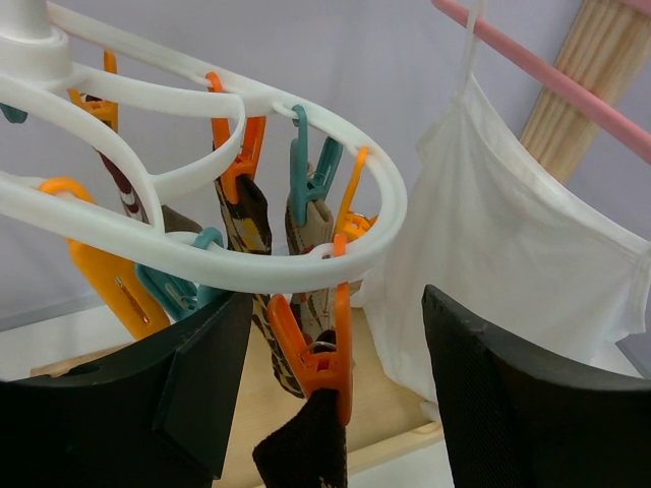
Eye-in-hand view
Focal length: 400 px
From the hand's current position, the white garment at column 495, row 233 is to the right.
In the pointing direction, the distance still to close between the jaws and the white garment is 15.9 centimeters.
